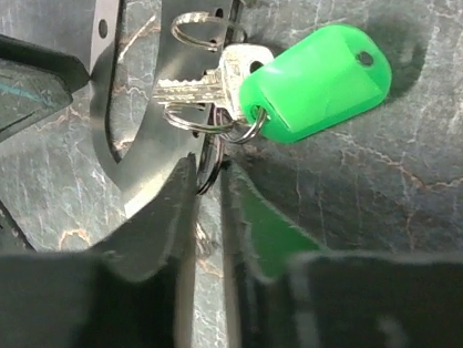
If the image were rotated 180 degrees, which side of the dull metal key near (x=215, y=89) would the green key near (x=322, y=83) be on, left or right?
left
Rotate the picture 90 degrees clockwise. Does the dull metal key near (x=215, y=89) end up below or above the green key near (x=322, y=83)?
above
